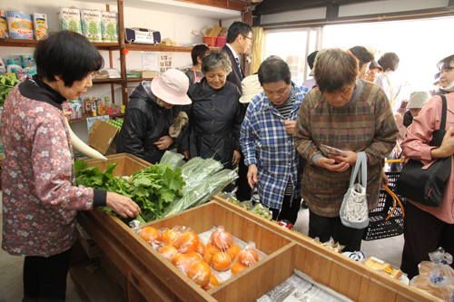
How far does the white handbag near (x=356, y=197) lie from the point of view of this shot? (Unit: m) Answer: 1.58
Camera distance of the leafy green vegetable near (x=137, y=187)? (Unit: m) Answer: 1.63
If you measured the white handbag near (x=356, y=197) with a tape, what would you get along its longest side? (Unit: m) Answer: 0.32
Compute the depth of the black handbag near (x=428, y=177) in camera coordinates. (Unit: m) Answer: 1.71
